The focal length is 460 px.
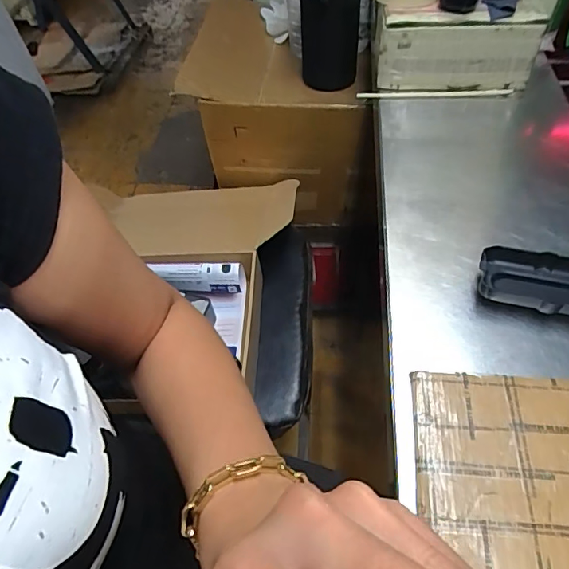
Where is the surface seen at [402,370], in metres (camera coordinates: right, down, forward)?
(0.094, 0.068, 0.366)

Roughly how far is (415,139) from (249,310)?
344 mm

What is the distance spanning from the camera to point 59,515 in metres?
0.18

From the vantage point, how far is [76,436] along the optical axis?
0.20 meters

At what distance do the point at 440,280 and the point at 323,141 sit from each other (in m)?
0.46

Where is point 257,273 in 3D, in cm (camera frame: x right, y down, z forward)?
(-3.7, -1.7, 66.4)

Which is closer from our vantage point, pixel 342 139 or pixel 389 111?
pixel 389 111

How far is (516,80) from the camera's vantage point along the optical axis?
0.57 m

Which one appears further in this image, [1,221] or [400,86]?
[400,86]

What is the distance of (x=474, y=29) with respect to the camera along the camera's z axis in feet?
1.77

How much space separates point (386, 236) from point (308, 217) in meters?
0.51

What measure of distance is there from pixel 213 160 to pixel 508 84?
1.727 feet

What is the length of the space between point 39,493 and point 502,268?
37.8 cm

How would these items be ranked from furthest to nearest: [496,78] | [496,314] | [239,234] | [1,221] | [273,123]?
[239,234] → [273,123] → [496,78] → [496,314] → [1,221]

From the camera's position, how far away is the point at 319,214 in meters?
0.95

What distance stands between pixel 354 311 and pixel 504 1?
87.2 centimetres

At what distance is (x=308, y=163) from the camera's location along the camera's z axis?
2.777 feet

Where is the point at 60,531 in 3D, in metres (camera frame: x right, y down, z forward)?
(-0.086, 0.094, 0.185)

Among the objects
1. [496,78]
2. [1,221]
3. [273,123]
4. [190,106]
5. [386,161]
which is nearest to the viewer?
[1,221]

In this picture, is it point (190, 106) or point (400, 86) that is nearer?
point (400, 86)

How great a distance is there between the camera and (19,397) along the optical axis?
181 millimetres

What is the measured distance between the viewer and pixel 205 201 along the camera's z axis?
0.86 meters

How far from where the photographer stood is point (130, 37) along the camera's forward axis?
2.51m
